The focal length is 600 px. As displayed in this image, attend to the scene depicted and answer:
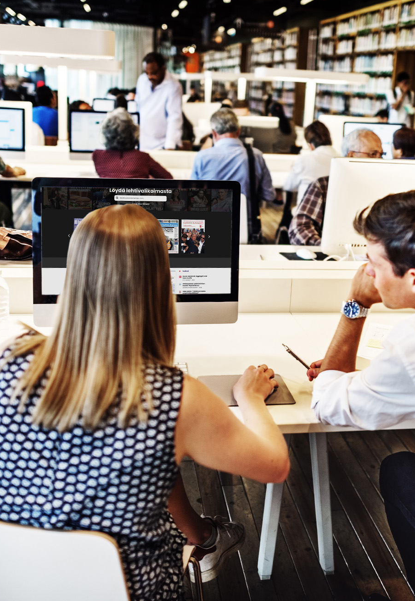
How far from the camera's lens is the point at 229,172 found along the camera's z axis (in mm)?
4077

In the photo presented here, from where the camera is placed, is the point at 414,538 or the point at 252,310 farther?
the point at 252,310

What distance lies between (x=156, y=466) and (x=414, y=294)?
2.31 ft

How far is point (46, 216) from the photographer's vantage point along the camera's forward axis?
5.27ft

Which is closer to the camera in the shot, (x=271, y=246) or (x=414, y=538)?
(x=414, y=538)

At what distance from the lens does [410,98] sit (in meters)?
7.68

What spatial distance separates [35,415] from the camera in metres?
0.90

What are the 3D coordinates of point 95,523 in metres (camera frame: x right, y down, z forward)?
(-0.18, 0.35, 0.96)

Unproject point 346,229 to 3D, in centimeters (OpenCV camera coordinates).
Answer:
(55, -28, 239)

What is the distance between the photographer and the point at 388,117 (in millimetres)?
7416

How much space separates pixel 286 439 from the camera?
1.66 metres

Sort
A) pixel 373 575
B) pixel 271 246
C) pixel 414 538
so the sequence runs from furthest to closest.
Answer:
1. pixel 271 246
2. pixel 373 575
3. pixel 414 538

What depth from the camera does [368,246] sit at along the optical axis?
139 centimetres

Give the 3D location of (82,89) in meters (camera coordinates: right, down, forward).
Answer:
(-3.82, -6.48, 18.43)

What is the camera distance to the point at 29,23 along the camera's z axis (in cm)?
2243

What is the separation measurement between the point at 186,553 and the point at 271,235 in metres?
5.07

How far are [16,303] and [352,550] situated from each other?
1.37 m

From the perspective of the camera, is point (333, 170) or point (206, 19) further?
point (206, 19)

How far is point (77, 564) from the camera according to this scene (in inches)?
34.9

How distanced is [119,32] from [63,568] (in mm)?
23930

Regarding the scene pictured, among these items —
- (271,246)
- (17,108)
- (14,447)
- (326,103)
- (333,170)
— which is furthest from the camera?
(326,103)

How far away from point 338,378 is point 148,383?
640 millimetres

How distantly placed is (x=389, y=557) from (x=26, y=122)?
15.1ft
